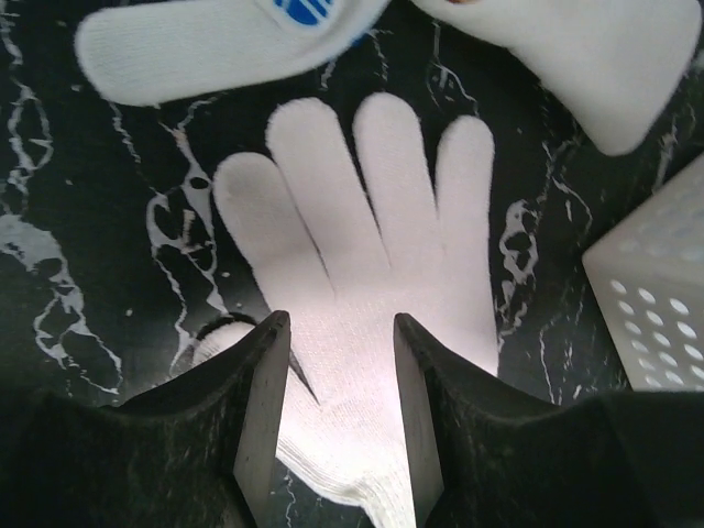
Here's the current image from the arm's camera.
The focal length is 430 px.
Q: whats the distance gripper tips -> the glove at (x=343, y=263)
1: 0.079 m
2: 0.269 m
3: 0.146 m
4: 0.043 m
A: 4
